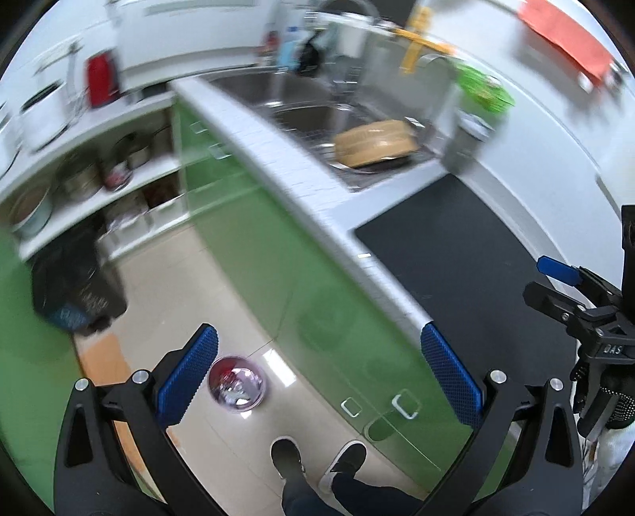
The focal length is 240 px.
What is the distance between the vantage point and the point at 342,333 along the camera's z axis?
0.480m

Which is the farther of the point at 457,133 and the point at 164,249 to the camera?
the point at 164,249

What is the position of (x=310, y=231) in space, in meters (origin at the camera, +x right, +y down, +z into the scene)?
(-0.009, -0.039, 0.367)

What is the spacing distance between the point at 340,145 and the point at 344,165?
1.86 inches

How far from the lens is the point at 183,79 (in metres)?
0.595

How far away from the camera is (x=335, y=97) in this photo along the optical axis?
68.1 cm

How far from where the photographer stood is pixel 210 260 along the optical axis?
3.832 ft

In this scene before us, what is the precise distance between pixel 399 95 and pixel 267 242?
24.55 inches

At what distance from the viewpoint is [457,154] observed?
0.511 metres

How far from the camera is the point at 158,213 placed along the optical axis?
1028mm

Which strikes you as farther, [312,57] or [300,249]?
[312,57]

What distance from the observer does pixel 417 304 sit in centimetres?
30.0

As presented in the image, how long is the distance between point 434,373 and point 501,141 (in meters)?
0.700

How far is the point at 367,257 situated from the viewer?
1.056 feet

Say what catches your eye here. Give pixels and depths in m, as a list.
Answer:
- white counter (302,191): 0.368 m
- small round trash bin (237,386): 0.848 m

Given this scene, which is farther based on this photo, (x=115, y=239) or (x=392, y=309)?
(x=115, y=239)

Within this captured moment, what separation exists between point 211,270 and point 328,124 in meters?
0.869

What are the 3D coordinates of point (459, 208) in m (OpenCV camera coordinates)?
(0.315, -0.106, 0.466)
